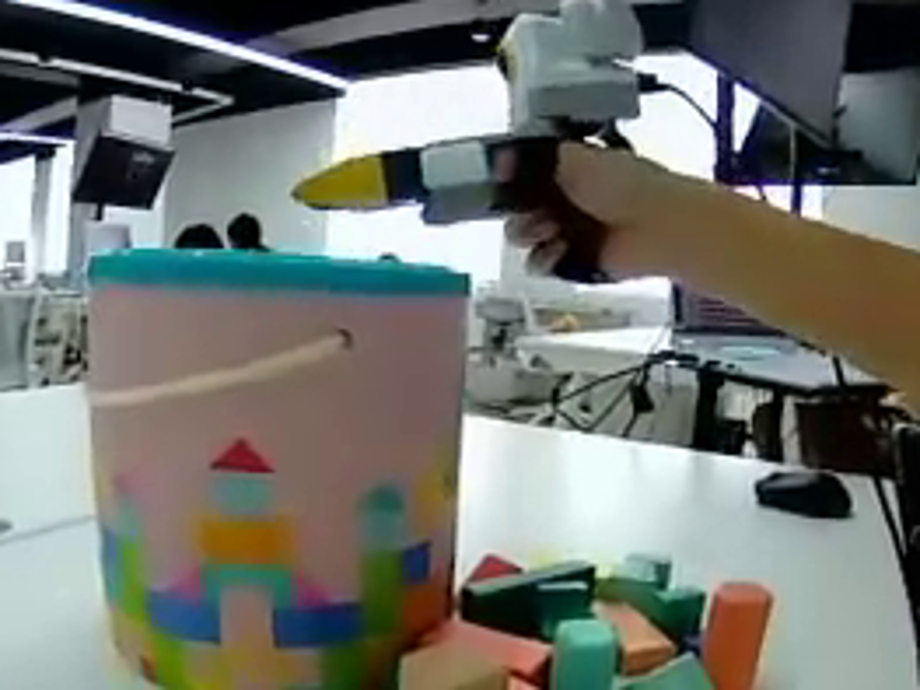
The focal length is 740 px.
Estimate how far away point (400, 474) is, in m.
0.32
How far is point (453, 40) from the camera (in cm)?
512.9
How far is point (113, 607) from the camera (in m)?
0.34
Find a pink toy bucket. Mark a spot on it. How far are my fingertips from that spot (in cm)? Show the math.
Where the fingertips would meet: at (423, 686), depth: about 12.4 cm
Pink toy bucket: at (274, 390), depth: about 28.8 cm
Forward = object depth - fingertip depth = 28.8 - 12.4 = 16.4 cm
Right of the fingertips: about -6.2 cm
Down from the fingertips: about -5.5 cm
Distance = sqrt(forward^2 + right^2 + down^2) = sqrt(16.4^2 + (-6.2)^2 + (-5.5)^2) = 18.4 cm
